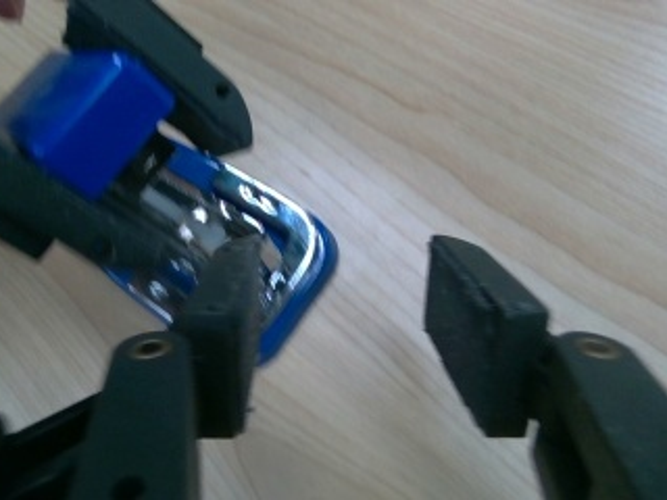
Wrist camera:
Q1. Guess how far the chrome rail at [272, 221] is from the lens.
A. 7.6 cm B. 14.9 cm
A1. B

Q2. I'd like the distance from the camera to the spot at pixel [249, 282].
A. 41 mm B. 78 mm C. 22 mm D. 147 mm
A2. B

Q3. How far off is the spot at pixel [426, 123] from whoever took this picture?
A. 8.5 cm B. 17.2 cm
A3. B

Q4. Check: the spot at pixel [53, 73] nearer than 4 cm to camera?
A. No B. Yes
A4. A

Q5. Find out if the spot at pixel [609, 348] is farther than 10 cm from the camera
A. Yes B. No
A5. B

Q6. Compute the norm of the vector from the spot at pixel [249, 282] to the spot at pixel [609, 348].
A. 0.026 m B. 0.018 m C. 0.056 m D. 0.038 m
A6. C

